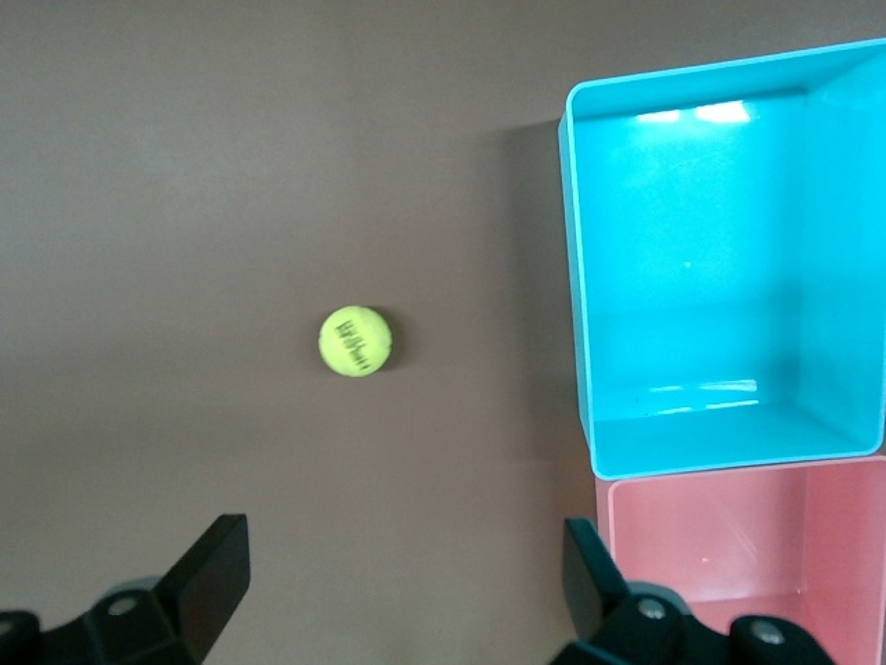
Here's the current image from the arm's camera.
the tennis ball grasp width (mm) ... 66
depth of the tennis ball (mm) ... 489
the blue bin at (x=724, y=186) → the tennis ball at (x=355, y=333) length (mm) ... 369
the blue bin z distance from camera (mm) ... 495
